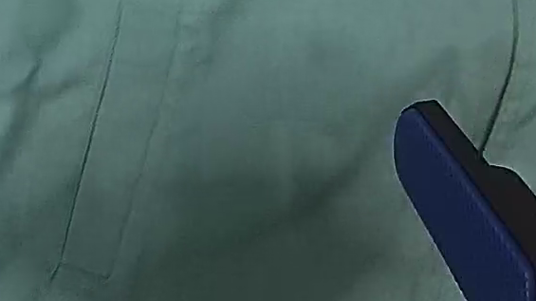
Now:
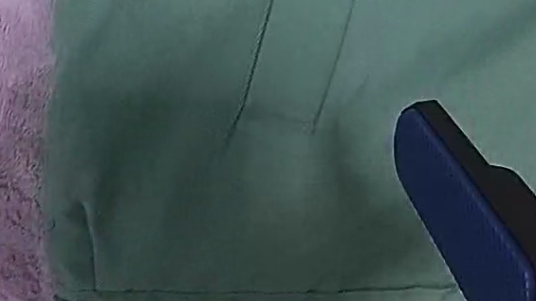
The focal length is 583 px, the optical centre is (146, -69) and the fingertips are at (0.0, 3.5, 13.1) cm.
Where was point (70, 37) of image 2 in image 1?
out of view
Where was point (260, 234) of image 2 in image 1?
out of view
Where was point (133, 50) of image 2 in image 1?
out of view
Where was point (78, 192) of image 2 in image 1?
out of view
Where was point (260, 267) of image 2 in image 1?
out of view
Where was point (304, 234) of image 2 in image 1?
out of view
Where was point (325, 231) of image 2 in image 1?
out of view
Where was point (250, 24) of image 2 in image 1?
[61, 210]
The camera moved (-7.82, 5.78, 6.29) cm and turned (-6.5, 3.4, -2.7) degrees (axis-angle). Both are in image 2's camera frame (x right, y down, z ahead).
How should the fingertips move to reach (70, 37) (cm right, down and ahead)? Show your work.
In image 1: out of view, so can't triangulate
Estimated depth ≈ 15.3 cm
Right of the camera = (x − centre x) × depth / focal length = (70 − 146) × 15.3 / 583 = -2.0 cm
Down from the camera = (y − centre y) × depth / focal length = (37 − (-69)) × 15.3 / 583 = 2.8 cm
Offset = (right, down, depth) − fingertips = (-2.0, 2.8, 15.3) − (0.0, 3.5, 13.1) = (-2.0, -0.7, 2.2) cm
Between the fingers? no
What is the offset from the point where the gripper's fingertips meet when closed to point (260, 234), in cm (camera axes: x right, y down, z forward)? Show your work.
In image 1: out of view, so can't triangulate
Estimated depth ≈ 14.4 cm
Right of the camera ≈ 3.1 cm
Down from the camera ≈ 8.4 cm
Offset = (right, down, depth) − fingertips = (3.1, 8.4, 14.4) − (0.0, 3.5, 13.1) = (3.1, 4.9, 1.3) cm
Between the fingers? no
